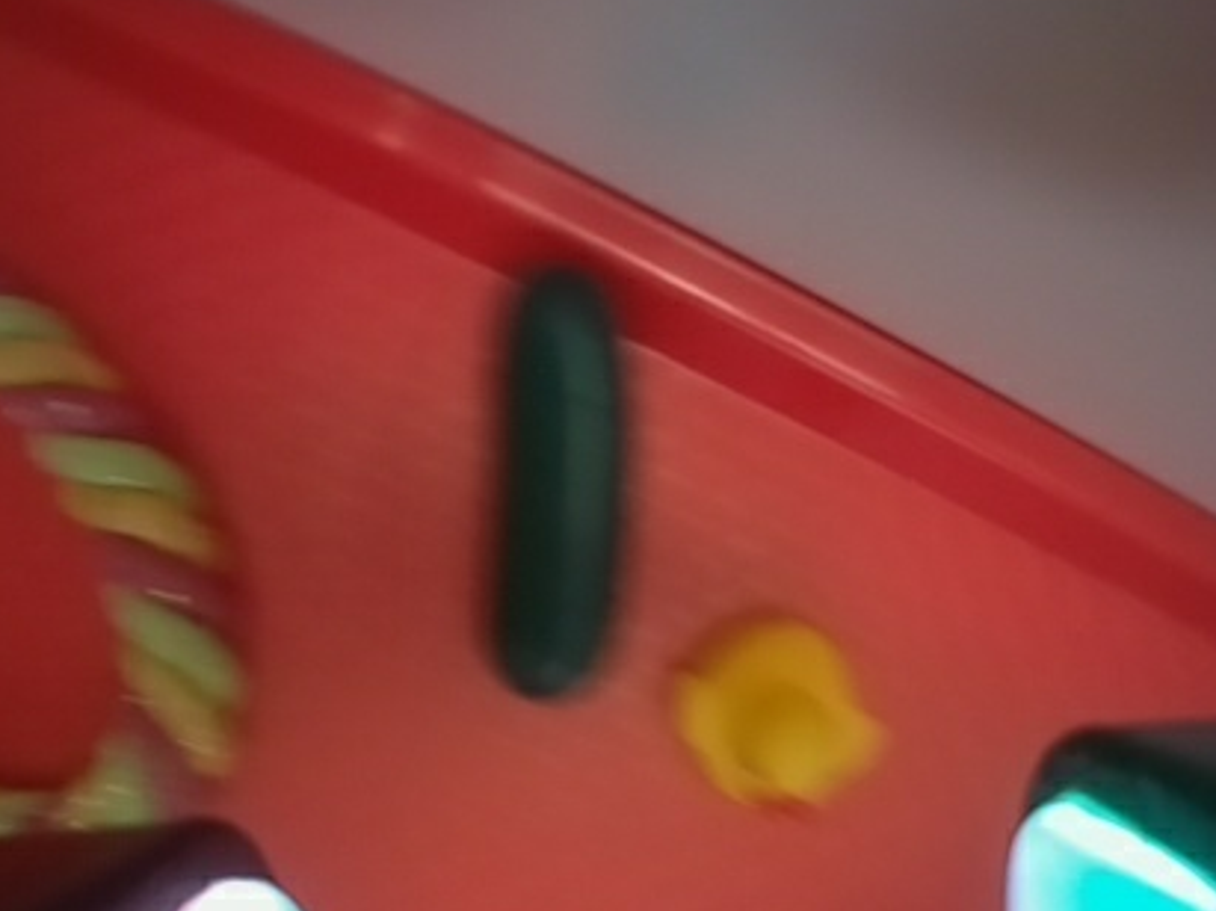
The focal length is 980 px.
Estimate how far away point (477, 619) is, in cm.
18.0
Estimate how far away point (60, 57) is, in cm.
16.2
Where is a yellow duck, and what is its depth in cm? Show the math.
Pixel: (770, 720)
Edges: (724, 637), (827, 796)
Span in the image = sqrt((827 - 724)^2 + (796 - 637)^2) = 189 px
Real span ≈ 3.7 cm
Distance = focal length * real span / span in the image = 980 * 3.7 / 189 = 19.2 cm
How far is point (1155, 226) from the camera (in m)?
0.200
